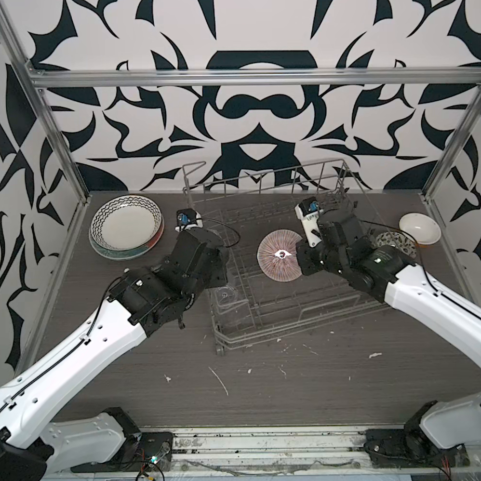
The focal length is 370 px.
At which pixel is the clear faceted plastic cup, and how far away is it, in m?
(225, 311), 0.734 m
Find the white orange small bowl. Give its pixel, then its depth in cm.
(421, 229), 110.4 cm
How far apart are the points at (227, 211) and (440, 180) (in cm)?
71.2
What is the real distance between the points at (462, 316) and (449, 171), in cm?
84.6
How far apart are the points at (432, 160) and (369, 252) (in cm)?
73.4
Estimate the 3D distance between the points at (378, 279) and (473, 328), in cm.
13.3
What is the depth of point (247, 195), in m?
1.111
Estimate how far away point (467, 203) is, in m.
1.087
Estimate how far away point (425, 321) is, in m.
0.523
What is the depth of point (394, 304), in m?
0.553
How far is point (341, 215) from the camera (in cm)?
60.5
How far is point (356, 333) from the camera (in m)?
0.913
